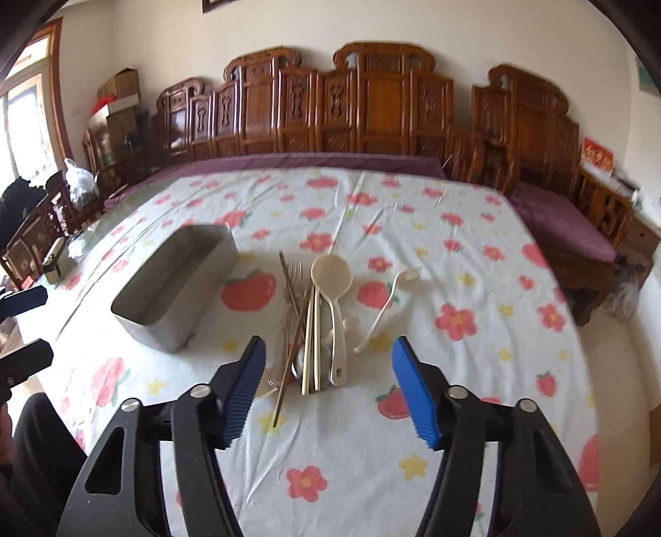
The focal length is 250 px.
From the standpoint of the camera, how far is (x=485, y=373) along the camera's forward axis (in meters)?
0.22

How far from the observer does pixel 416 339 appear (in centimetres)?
26.5

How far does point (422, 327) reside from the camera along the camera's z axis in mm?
276

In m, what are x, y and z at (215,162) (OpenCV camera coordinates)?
(-0.691, -0.707, 1.318)

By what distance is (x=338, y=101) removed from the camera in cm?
107.4

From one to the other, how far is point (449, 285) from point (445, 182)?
414 mm

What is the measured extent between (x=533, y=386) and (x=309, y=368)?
25.4 cm

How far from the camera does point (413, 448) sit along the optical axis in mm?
179

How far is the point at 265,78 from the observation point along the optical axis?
3.535 feet

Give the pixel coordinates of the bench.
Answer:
[564, 215]

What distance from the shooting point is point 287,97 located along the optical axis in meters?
1.12

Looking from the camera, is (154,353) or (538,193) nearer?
(154,353)

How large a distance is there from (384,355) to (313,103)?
4.345 ft

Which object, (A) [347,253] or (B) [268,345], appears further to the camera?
(A) [347,253]

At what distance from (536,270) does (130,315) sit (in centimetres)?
65.1

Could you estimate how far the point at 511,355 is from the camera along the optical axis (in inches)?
9.12

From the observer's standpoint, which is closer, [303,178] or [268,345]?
[268,345]

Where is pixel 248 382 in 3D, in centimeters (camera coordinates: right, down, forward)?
(-3.2, 4.1, 9.2)
